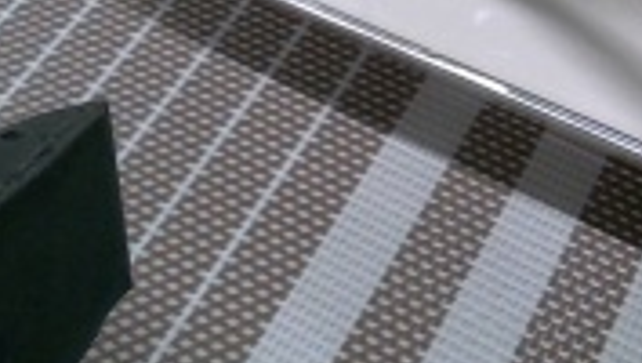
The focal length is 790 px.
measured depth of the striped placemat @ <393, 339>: 12 cm
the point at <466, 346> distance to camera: 12 cm
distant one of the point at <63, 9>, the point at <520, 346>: the point at <63, 9>
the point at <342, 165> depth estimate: 13 cm
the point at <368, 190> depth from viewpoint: 13 cm
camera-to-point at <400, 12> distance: 14 cm
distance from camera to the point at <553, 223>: 12 cm
